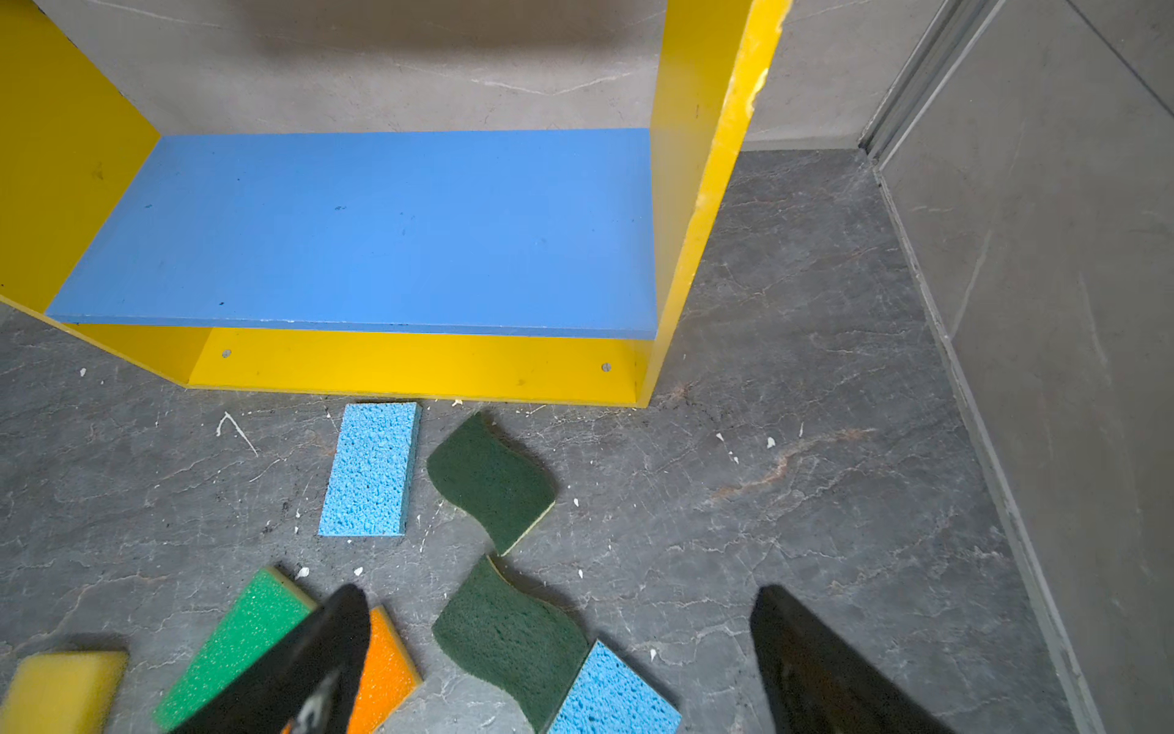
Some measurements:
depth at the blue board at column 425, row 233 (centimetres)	34.1
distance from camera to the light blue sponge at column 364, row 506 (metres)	0.386
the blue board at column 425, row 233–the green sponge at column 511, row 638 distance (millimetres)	313
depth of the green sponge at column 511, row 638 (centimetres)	32.4
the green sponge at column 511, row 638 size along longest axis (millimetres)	112
